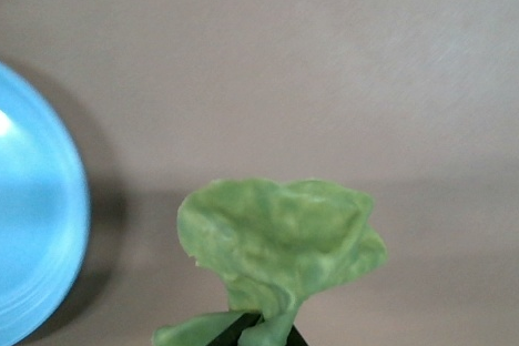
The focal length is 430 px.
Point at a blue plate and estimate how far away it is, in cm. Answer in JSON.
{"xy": [13, 210], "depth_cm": 27.2}
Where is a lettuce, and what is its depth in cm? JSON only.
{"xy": [282, 243], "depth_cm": 12.9}
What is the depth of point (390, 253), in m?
0.298
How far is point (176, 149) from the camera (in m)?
0.282
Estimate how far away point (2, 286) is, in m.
0.276
